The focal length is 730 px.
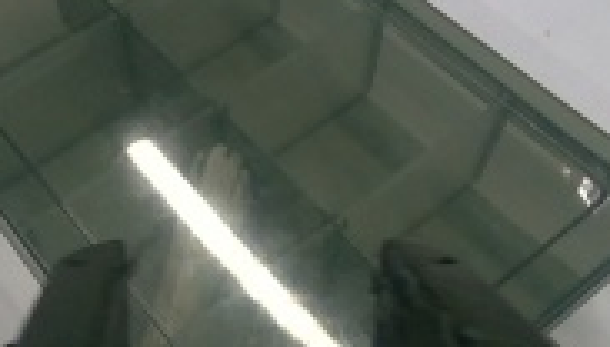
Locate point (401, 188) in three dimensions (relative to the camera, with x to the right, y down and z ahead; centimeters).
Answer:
(2.4, 0.4, 19.5)

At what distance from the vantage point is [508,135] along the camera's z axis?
0.213 metres

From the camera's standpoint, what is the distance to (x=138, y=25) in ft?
0.736

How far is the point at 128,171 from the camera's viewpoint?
0.191 metres

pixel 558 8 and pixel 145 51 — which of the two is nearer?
pixel 145 51

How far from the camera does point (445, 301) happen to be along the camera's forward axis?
0.292ft

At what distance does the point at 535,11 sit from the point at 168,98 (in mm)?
145

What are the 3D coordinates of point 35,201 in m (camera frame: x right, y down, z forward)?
(-0.067, 0.007, 0.173)

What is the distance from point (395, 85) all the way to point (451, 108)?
0.024m

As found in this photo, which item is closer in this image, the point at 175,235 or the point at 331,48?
the point at 175,235

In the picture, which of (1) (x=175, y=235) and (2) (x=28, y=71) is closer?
(1) (x=175, y=235)

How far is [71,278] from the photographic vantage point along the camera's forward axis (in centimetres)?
9.0

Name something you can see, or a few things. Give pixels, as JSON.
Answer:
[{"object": "box", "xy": [271, 138]}]

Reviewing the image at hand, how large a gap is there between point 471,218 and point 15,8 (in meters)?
0.154

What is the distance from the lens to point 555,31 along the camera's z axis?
0.283m

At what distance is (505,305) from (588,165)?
12.1cm

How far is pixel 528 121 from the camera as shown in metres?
0.207

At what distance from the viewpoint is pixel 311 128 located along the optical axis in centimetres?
24.8
